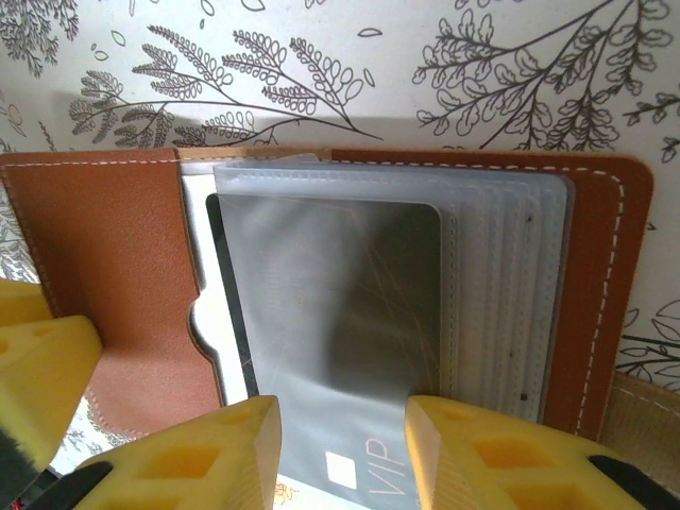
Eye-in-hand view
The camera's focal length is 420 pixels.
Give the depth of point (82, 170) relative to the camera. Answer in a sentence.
The estimated depth of point (82, 170) from the camera is 109 millimetres.
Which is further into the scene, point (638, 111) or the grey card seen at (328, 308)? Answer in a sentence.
Between point (638, 111) and the grey card seen at (328, 308), the one lying at greater depth is the grey card seen at (328, 308).
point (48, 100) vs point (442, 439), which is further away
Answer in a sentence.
Of point (48, 100) and point (442, 439), the one sitting further away is point (48, 100).
